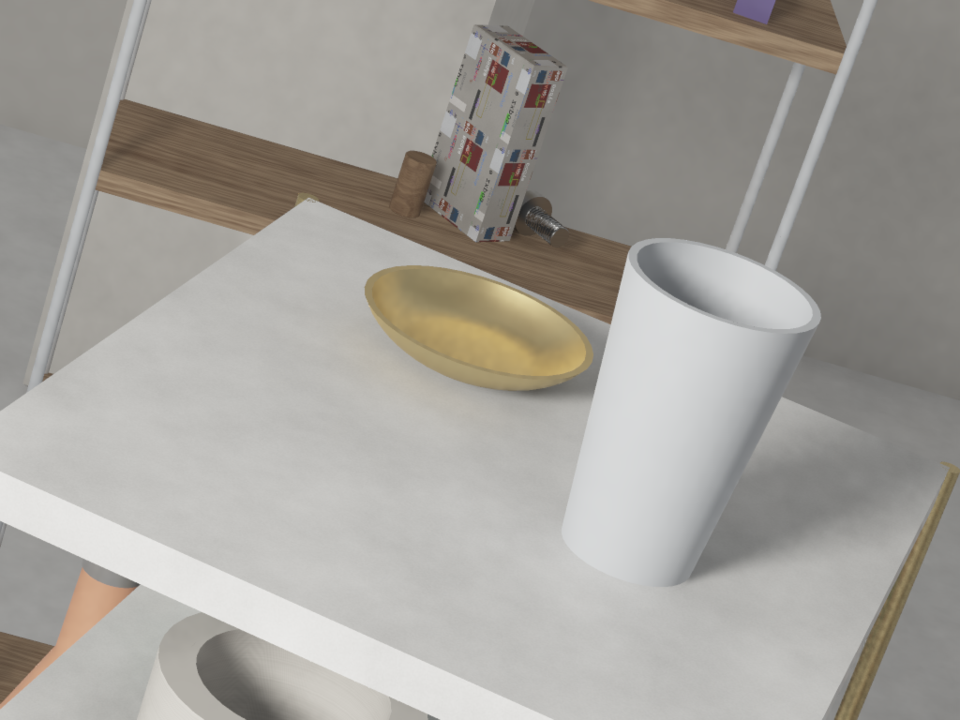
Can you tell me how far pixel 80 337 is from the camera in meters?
3.93

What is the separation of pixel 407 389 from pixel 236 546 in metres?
0.17

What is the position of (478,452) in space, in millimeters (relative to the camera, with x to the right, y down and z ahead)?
(-1, 33, 1098)

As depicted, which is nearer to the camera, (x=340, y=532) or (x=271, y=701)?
(x=340, y=532)

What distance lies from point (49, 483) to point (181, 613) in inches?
11.31

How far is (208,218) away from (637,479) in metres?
1.49

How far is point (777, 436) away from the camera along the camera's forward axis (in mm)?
1195

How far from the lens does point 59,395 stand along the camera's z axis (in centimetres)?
103.6

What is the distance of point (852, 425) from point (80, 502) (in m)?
3.81

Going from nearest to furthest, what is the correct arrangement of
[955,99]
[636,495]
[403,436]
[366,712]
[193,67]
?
[636,495] < [403,436] < [366,712] < [193,67] < [955,99]

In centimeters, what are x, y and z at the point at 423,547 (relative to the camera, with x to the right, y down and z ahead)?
(-1.9, 6.3, 101.7)

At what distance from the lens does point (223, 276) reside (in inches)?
46.10

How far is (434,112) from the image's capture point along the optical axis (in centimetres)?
371.2

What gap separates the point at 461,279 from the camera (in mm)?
1201

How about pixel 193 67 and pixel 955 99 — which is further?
pixel 955 99

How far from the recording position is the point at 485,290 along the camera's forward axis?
120.2cm

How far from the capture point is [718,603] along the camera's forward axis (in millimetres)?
1047
